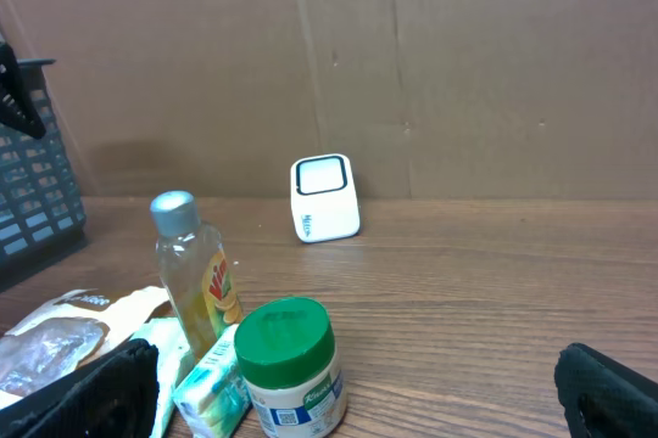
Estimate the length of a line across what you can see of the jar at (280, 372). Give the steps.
Actual size ≈ 6.2 cm
Edge pixels: (245, 381), (338, 359)
Size in the image = sqrt((338 - 245)^2 + (381 - 359)^2) = 96 px
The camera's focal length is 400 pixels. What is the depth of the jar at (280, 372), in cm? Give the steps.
Distance = focal length * actual size / size in the image = 400 * 6.2 / 96 = 25.8 cm
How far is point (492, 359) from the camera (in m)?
0.328
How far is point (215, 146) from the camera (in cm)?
74.0
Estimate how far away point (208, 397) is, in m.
0.274
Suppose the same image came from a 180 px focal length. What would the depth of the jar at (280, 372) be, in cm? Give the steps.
Distance = focal length * actual size / size in the image = 180 * 6.2 / 96 = 11.6 cm
